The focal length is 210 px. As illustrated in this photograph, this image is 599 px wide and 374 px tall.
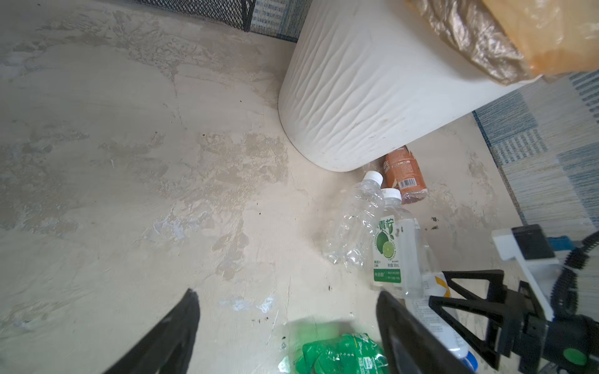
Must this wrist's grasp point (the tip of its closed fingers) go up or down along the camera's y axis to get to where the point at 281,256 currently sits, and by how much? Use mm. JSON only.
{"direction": "down", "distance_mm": 52}

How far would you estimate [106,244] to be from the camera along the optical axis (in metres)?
0.236

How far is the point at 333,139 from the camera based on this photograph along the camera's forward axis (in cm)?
30.3

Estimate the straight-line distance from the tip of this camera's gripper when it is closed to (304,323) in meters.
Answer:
0.234

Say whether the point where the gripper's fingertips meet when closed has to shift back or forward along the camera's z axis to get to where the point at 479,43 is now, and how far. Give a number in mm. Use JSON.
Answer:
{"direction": "forward", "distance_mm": 49}

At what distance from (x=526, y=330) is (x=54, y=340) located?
47.8 cm

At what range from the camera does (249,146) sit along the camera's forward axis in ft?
1.111

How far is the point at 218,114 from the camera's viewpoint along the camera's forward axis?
337mm

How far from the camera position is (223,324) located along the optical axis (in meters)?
0.252

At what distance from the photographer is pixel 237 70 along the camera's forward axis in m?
0.379

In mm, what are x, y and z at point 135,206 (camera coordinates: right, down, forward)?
(-186, 30, 257)

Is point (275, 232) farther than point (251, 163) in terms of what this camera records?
No

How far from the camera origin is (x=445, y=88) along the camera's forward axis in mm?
188

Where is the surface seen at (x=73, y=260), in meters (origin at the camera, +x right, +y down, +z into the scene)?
(-0.226, 0.080, 0.222)

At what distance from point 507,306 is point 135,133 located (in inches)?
19.37

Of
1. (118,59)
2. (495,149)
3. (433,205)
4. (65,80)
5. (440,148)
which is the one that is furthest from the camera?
(495,149)

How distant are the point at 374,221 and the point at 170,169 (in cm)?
30.0

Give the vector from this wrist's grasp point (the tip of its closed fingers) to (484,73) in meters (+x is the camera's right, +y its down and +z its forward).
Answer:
(0.149, -0.126, 0.063)

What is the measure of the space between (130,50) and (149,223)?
0.251 meters

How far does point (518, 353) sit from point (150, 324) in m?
0.406

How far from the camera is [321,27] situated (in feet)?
0.741

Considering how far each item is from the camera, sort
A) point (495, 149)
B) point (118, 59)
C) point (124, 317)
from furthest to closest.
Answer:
1. point (495, 149)
2. point (118, 59)
3. point (124, 317)

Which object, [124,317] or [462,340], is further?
[462,340]

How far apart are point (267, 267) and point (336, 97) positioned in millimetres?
227

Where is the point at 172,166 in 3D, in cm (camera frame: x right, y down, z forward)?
(-15.7, -1.7, 28.7)

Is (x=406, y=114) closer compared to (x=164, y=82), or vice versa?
(x=406, y=114)

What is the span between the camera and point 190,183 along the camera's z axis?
0.289 meters
